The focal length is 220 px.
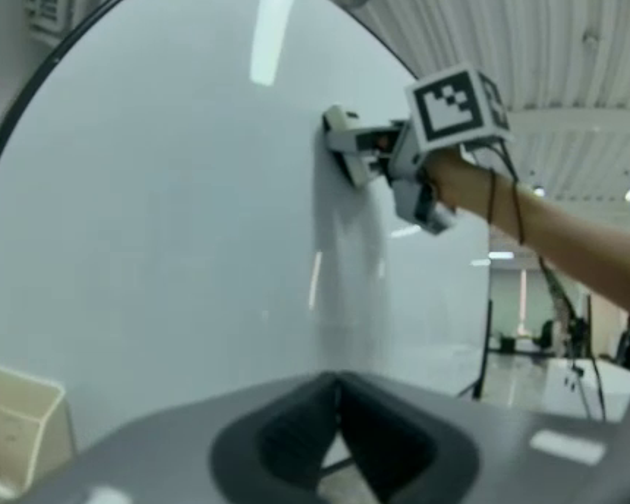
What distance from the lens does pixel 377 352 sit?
32.1 centimetres

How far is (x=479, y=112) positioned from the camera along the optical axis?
13.4cm

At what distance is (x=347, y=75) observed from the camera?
13.43 inches

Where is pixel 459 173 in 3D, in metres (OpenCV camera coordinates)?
(0.143, -0.081, 0.189)

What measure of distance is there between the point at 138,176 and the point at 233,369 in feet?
0.682

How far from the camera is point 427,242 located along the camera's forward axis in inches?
17.01

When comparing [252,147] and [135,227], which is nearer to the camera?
[135,227]

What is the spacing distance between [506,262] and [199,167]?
251.28 inches

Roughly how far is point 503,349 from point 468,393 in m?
6.306

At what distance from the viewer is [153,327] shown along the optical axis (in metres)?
0.169

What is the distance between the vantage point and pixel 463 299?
548 millimetres

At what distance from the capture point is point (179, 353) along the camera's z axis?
17.9 cm

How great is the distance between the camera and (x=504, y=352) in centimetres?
441.4

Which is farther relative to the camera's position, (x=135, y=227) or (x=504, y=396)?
(x=504, y=396)

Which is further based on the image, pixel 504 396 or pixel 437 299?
pixel 504 396

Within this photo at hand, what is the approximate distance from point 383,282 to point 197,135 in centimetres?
31.7

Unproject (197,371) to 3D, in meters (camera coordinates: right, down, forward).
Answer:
(-0.115, 0.113, 0.185)
